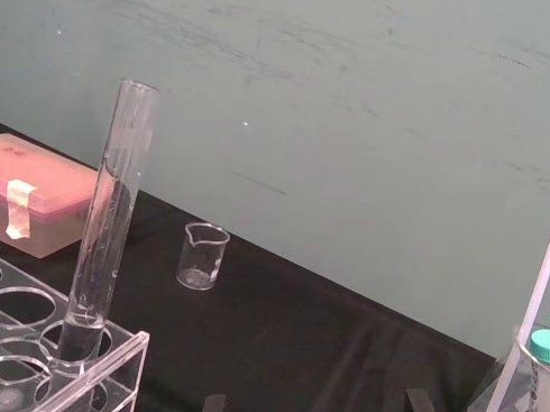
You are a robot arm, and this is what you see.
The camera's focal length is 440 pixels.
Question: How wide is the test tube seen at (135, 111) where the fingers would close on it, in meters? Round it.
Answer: Around 0.02 meters across.

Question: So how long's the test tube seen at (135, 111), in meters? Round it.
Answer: Probably 0.13 meters.

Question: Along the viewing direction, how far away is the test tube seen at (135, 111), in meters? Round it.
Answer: Somewhere near 0.18 meters.

